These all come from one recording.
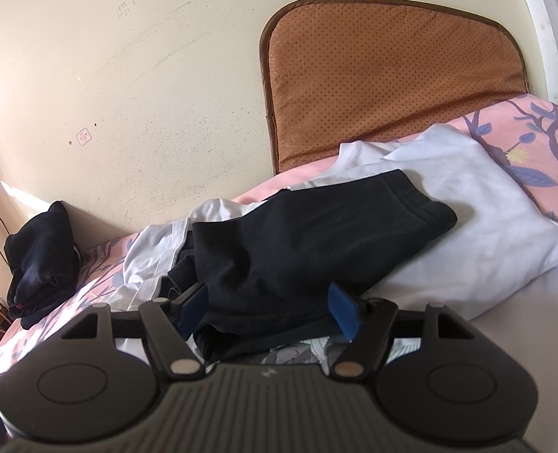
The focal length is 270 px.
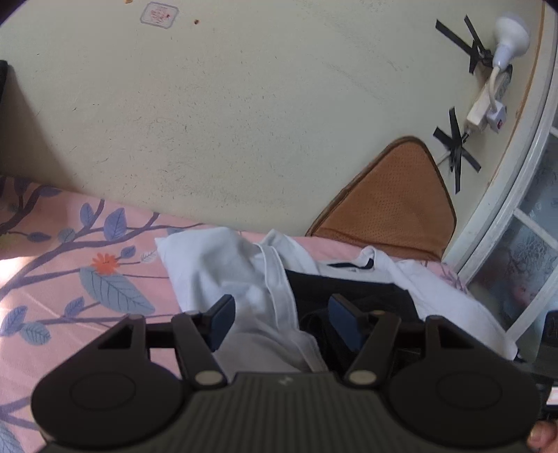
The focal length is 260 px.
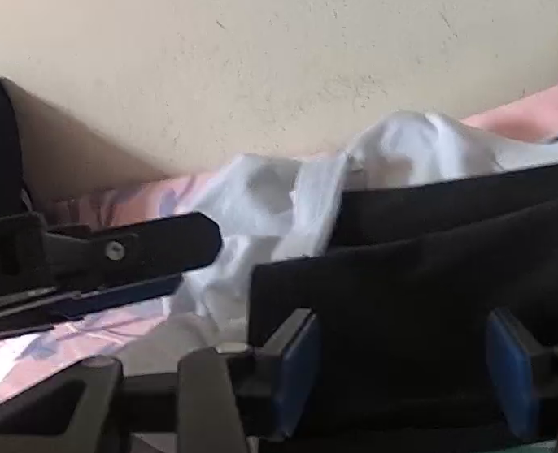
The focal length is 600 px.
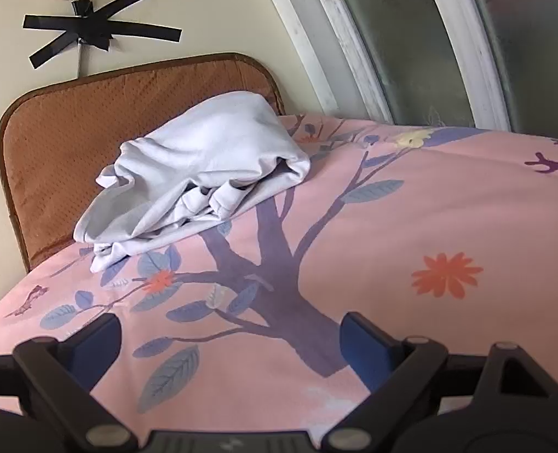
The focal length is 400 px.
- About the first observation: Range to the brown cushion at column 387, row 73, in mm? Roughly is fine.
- 267 mm.
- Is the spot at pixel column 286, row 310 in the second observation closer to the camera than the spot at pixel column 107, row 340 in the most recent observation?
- No.
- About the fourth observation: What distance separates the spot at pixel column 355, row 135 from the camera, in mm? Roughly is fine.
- 375 mm.
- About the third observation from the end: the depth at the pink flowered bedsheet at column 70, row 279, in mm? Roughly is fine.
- 142 mm.
